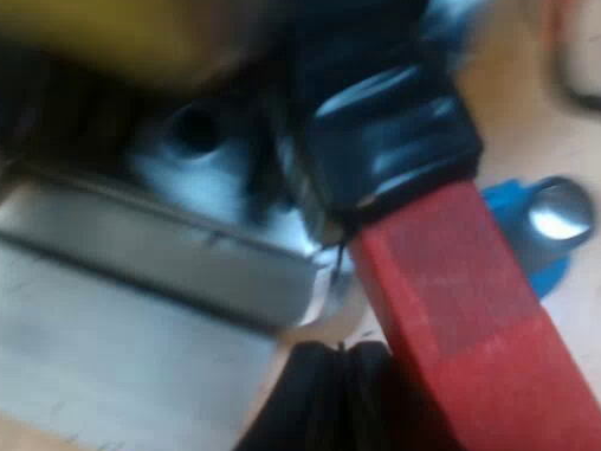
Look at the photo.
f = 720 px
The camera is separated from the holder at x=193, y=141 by 25.2 centimetres.
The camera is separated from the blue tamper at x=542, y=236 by 23.5 centimetres.
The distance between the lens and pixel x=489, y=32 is 31.6 centimetres.
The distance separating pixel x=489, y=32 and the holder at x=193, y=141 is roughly 14.7 centimetres.
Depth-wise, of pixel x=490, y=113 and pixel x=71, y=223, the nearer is pixel x=71, y=223.
